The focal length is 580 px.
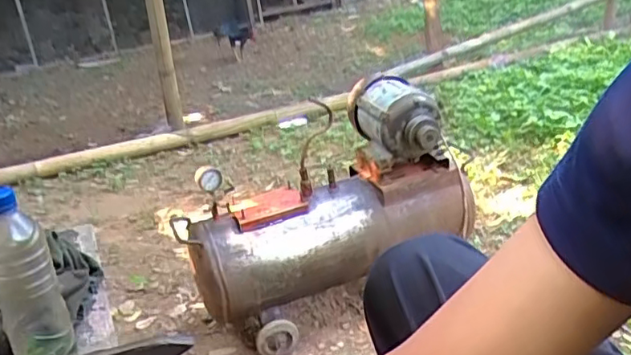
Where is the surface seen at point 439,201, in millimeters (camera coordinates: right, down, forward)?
(293, 56, 1366)

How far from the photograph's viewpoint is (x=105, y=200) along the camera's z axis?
217.4cm

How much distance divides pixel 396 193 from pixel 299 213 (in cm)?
22.4

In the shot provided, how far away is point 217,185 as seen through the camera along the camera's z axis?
1.200 metres

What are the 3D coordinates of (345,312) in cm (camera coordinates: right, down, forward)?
(7.4, 32.9, 141.7)

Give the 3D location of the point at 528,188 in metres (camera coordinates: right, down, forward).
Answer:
(0.673, 0.034, 1.829)

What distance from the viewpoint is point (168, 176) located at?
7.618 ft

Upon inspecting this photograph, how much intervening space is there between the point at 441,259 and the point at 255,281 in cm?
73.3

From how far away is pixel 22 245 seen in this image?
606 millimetres

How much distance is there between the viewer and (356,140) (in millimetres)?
2459

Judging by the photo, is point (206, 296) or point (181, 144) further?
point (181, 144)

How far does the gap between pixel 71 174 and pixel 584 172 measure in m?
2.303

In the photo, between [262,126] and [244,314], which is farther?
[262,126]

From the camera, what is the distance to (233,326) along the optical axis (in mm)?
1384

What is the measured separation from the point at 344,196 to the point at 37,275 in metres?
0.803

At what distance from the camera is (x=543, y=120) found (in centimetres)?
203.1

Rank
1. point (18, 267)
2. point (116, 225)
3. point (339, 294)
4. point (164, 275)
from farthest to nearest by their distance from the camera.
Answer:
point (116, 225), point (164, 275), point (339, 294), point (18, 267)

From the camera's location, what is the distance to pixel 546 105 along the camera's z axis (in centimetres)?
210.8

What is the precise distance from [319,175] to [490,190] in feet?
2.308

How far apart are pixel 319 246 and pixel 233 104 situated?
1.797 metres

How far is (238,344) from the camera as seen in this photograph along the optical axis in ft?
4.448

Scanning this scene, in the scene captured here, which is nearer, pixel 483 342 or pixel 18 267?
pixel 483 342

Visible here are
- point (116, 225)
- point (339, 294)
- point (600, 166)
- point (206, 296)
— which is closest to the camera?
point (600, 166)
